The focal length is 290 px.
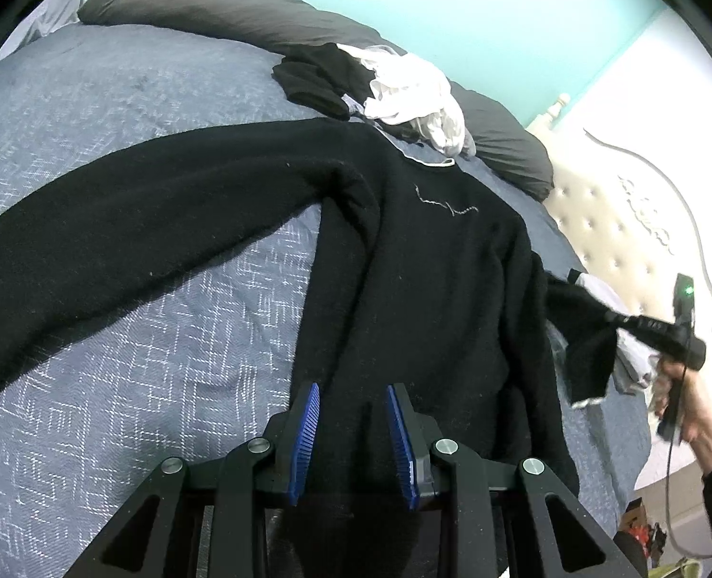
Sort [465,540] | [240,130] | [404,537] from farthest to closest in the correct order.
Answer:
[240,130]
[404,537]
[465,540]

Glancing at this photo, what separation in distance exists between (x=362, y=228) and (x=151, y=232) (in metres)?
0.156

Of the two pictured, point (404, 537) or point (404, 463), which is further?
point (404, 537)

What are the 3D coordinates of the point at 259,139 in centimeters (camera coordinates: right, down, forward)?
(-7.6, -12.2, 20.8)

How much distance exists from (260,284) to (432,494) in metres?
0.148

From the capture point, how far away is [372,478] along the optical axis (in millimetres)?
127

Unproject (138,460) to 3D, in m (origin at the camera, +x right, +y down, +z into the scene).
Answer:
(-0.091, 0.069, 0.082)

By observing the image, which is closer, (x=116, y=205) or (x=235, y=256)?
(x=116, y=205)

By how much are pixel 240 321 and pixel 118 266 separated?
7.4cm

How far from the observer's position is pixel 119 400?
0.300 ft

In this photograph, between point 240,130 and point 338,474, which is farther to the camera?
point 240,130

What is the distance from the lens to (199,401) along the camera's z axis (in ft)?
0.382

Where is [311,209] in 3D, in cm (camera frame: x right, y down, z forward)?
(-3.6, -6.5, 23.0)

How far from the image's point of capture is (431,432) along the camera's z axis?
83mm

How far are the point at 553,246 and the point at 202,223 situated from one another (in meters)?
0.920

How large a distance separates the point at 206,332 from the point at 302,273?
0.253ft

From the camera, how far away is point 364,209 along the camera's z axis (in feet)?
0.788

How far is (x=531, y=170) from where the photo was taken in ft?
2.863

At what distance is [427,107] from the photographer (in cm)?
55.0

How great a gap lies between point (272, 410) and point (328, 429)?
3.0 centimetres

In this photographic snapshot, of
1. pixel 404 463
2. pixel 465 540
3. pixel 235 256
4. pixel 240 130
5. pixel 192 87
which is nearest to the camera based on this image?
pixel 465 540

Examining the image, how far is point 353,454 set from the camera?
132 millimetres

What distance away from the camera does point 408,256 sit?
0.780ft
